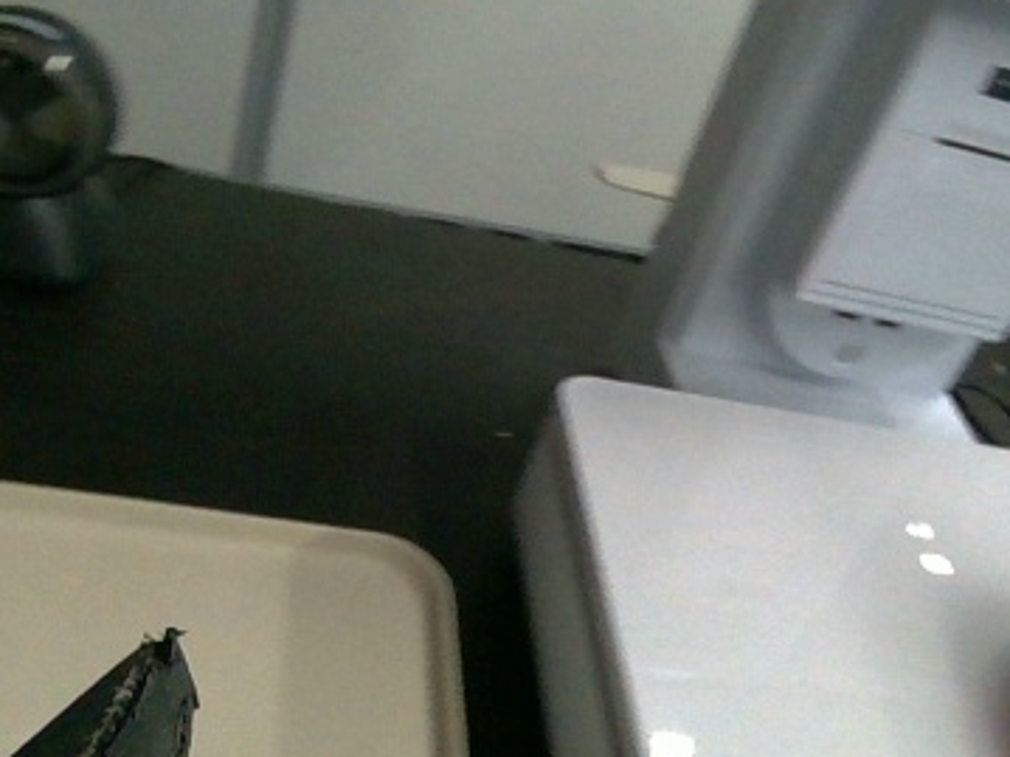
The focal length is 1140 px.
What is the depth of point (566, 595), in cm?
43.9
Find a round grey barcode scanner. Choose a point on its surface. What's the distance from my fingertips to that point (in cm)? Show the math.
Where the fingertips would meet: pixel (641, 652), depth ≈ 10.0 cm
Round grey barcode scanner: pixel (23, 111), depth ≈ 55.0 cm
Forward = object depth - fingertip depth = 55.0 - 10.0 = 45.0 cm
Right of the fingertips ≈ -26.1 cm
Down from the fingertips ≈ -16.2 cm
Total distance = sqrt(forward^2 + right^2 + down^2) = sqrt(45.0^2 + (-26.1)^2 + (-16.2)^2) = 54.5 cm
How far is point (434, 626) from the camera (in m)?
0.480
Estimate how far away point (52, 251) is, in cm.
58.3
